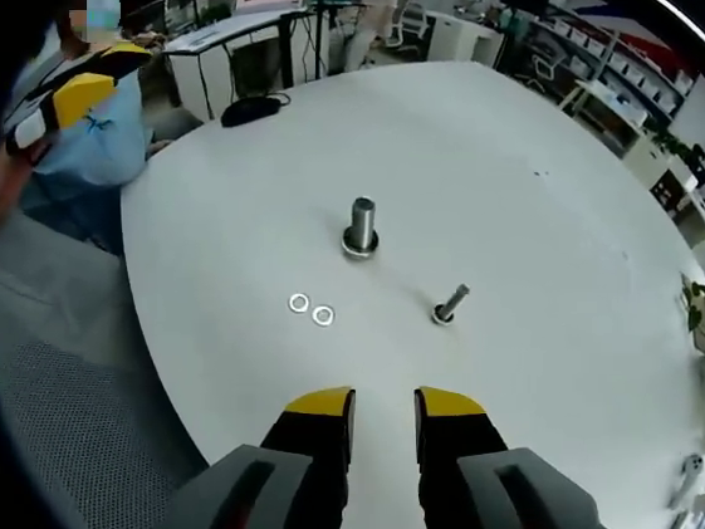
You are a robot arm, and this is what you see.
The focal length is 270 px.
Input: Range to the round white table at pixel (557,197)?
Output: I'd say 13.1 inches.
Input: Estimate the camera's range to pixel (576,165).
Output: 15.9 inches, roughly.
Input: Which one's nearer, pixel (371,459) or pixel (219,131)?
Output: Closer: pixel (371,459)
Input: Which is closer: the smaller grey bolt at pixel (449,304), pixel (215,174)?
Output: The smaller grey bolt at pixel (449,304) is nearer the lens.
Input: distance from camera to pixel (497,411)?
Output: 7.3 inches, roughly.
Input: If you measured straight from the round white table at pixel (557,197) to pixel (180,405) with a ruler, what would you get?
Output: Around 22.6 inches, point to point.
